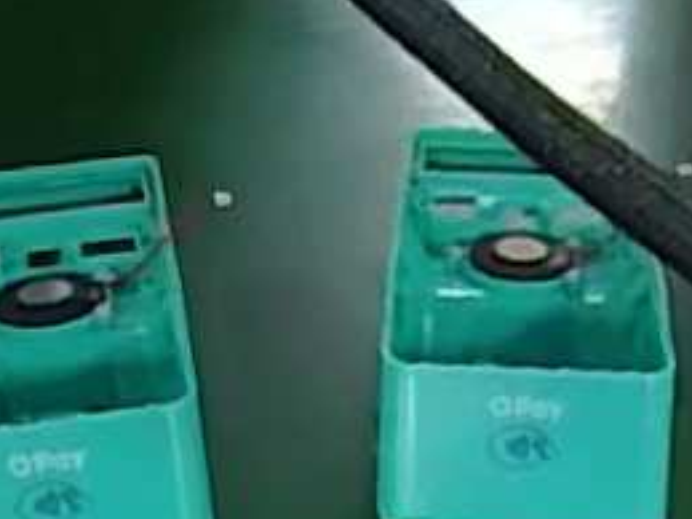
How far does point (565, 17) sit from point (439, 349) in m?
0.317

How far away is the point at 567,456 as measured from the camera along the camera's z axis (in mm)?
429

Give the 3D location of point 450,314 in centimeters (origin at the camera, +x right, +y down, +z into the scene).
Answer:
(3.2, 1.7, 49.1)

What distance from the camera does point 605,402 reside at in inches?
16.96

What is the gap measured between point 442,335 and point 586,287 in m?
0.049

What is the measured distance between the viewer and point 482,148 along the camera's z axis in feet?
1.844

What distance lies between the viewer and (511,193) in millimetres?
542

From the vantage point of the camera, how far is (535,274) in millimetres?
504

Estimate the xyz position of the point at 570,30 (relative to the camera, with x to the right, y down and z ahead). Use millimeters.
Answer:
(106, -108, 764)

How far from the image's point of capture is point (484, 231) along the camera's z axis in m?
0.530

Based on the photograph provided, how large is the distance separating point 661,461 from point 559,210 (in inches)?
5.04

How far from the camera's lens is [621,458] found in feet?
1.410

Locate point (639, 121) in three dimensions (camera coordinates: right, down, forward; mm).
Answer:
(144, -67, 788)

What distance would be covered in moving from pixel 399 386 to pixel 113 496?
0.081 meters

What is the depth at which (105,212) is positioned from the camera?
540 millimetres

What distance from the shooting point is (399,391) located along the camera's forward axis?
43.5 cm

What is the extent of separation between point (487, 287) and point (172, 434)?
11.9cm
